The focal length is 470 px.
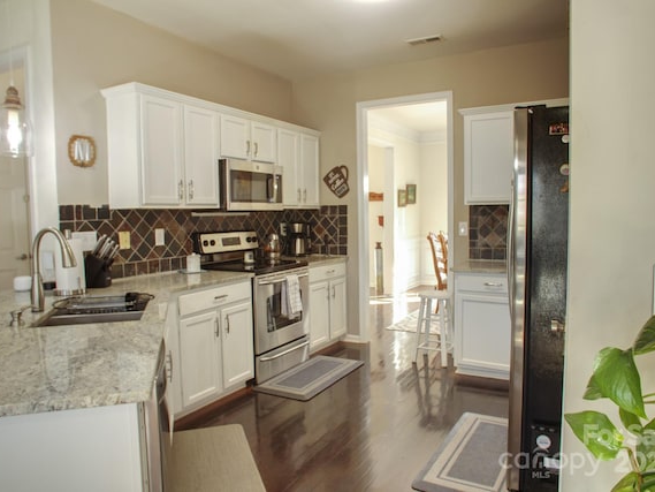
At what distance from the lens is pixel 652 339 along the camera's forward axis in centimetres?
75

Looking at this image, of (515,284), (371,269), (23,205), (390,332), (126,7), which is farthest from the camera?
(371,269)

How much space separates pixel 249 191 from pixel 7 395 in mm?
2968

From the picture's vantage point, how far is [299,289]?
160 inches

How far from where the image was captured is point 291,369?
4040 millimetres

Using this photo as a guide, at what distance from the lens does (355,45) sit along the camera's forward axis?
13.4 ft

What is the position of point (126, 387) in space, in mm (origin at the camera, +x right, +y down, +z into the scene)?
(-514, 362, 1204)

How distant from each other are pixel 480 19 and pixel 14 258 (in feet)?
13.7

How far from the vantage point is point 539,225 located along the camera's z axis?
84.2 inches

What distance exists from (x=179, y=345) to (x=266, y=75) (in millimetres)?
2986

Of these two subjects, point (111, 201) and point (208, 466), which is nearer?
point (208, 466)

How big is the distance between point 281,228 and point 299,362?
4.92ft

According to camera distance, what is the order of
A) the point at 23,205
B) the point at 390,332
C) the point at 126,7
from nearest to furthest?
the point at 126,7 → the point at 23,205 → the point at 390,332

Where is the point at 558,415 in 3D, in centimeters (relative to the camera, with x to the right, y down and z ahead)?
(106, 78, 214)

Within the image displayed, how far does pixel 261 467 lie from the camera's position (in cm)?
253

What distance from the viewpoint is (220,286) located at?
3317 mm

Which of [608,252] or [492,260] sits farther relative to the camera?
[492,260]

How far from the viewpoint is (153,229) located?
3.57 metres

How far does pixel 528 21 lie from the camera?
3579 mm

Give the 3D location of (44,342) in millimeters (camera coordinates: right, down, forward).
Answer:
(-992, 339, 1657)

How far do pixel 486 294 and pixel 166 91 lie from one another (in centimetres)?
283

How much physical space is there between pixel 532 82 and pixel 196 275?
3.26m

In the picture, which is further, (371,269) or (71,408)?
(371,269)
